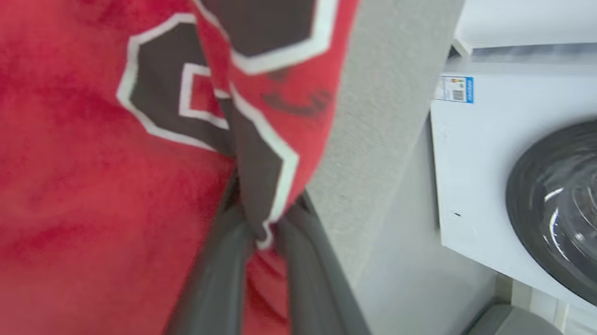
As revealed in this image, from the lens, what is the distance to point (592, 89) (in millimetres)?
548

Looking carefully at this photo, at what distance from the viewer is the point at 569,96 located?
1.888 ft

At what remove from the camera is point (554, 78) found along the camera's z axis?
0.58 meters

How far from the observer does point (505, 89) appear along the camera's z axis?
0.64 m

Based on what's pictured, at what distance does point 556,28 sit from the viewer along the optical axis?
2.032 ft

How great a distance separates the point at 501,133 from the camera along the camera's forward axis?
680mm

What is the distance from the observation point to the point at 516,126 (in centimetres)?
65.7

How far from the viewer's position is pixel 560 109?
0.59m
